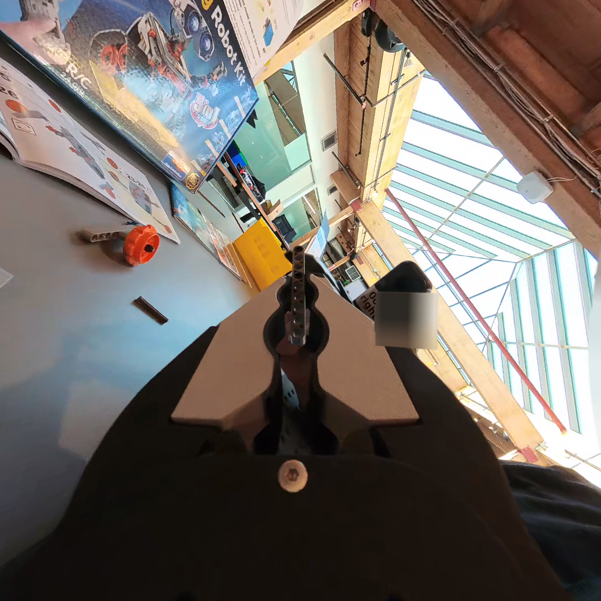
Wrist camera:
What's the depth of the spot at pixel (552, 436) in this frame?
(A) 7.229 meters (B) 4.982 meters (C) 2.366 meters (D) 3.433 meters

B

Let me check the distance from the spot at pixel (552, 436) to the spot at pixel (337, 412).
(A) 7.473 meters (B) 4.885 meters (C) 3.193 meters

A

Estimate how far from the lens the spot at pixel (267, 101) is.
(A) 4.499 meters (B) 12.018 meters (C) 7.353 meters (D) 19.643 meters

A

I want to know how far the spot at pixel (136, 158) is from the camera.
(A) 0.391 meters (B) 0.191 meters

A

